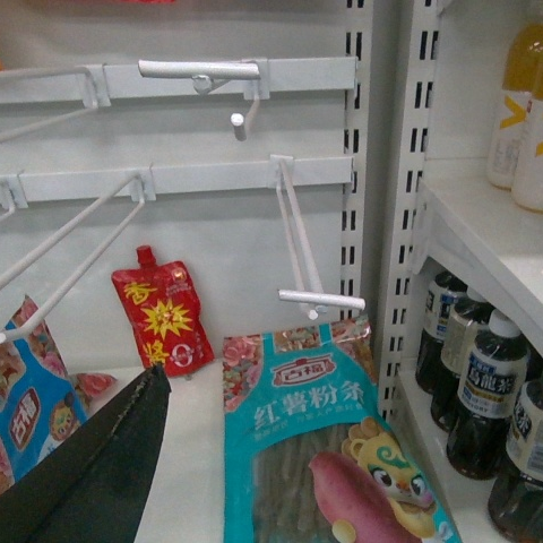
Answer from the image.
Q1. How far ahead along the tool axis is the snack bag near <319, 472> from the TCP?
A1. Around 0.195 meters

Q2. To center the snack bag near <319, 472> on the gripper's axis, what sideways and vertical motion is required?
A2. Left 0.001 meters / down 0.289 meters

